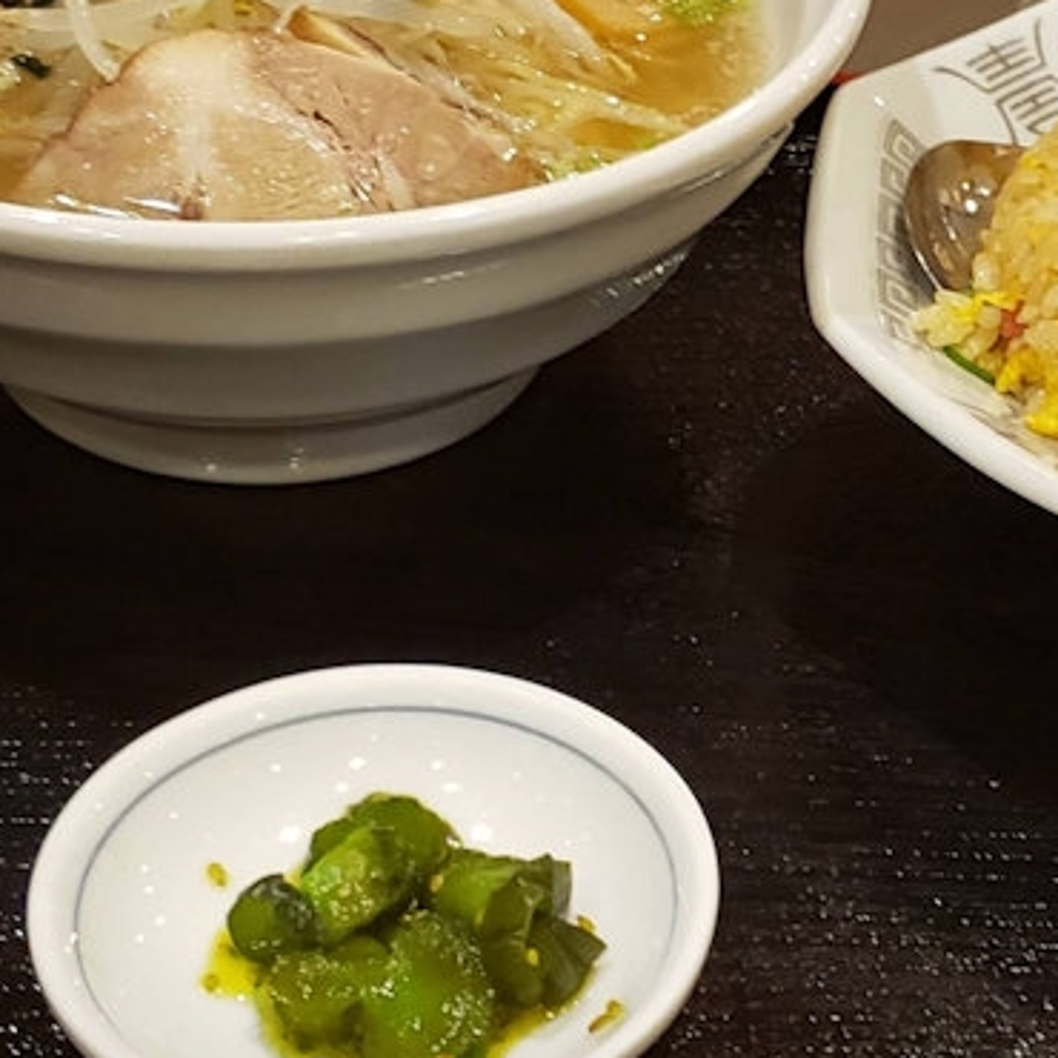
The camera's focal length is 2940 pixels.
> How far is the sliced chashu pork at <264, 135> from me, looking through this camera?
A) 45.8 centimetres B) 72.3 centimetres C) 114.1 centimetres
A)
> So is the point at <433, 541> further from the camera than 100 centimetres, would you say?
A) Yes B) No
B)
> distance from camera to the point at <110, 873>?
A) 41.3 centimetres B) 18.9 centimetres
A)
